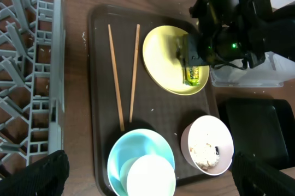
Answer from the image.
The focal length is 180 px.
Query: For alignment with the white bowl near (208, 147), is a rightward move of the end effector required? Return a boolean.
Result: true
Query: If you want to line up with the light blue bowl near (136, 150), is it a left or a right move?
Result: left
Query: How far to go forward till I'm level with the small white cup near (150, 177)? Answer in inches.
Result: 4in
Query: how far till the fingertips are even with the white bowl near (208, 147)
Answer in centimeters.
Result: 24cm
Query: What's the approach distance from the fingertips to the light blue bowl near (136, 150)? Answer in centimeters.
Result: 19cm
